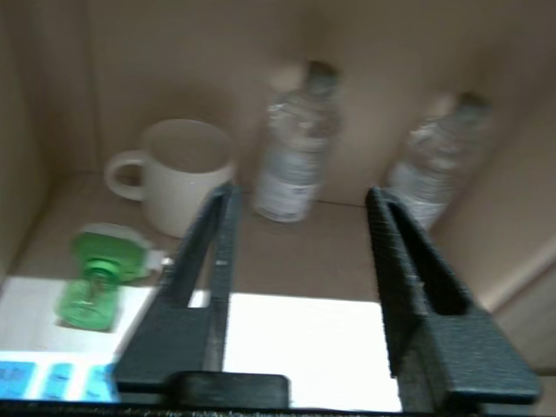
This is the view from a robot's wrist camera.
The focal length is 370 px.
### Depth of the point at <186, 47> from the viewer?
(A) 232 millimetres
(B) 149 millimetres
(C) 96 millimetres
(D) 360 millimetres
(D)

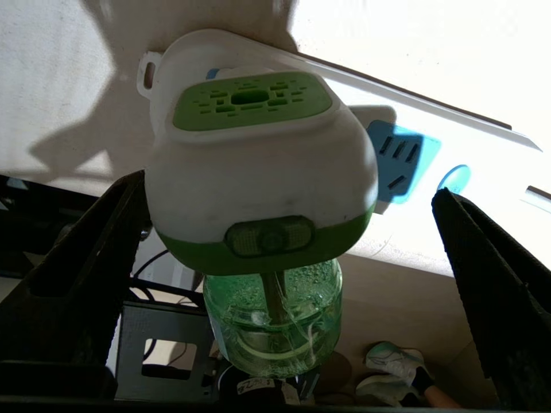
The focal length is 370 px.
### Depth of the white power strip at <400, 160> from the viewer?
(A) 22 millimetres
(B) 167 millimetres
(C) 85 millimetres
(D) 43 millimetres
(B)

